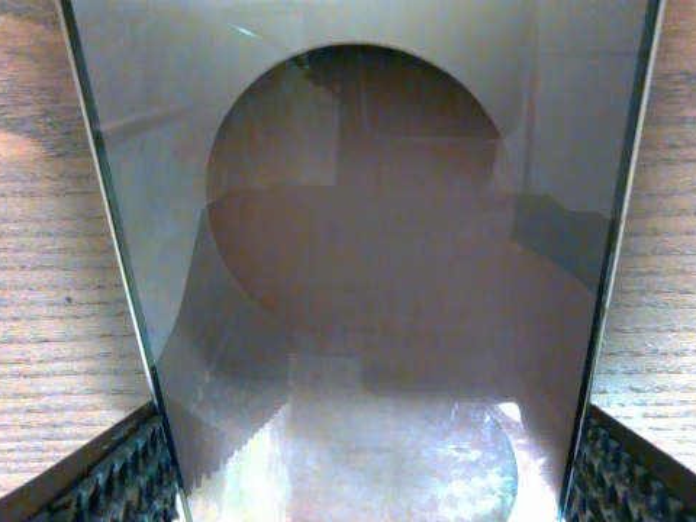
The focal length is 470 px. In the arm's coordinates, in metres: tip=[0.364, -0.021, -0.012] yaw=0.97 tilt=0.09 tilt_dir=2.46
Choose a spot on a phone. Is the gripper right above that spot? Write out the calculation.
Phone: at (379, 247)
Spot straight below the gripper: (377, 428)
Gap right in the picture ≈ 0.001 m
Gap up in the picture ≈ 0.042 m
Picture right, in the arm's axes = (cos(yaw), sin(yaw)) = (cos(0.97), sin(0.97)) = (0.565, 0.825)
Picture up, in the arm's axes = (-sin(yaw), cos(yaw)) = (-0.825, 0.565)
Move = gap right · picture right + gap up · picture up = 0.001 · (0.565, 0.825) + 0.042 · (-0.825, 0.565) = (-0.034, 0.025) m
Target = tip + move = (0.364, -0.021) + (-0.034, 0.025) = (0.330, 0.004) m
Distance to move = √((-0.034)² + 0.025²) = 0.042 m
Lined up (within 0.02 m)? 0.042 ≥ 0.02, so no
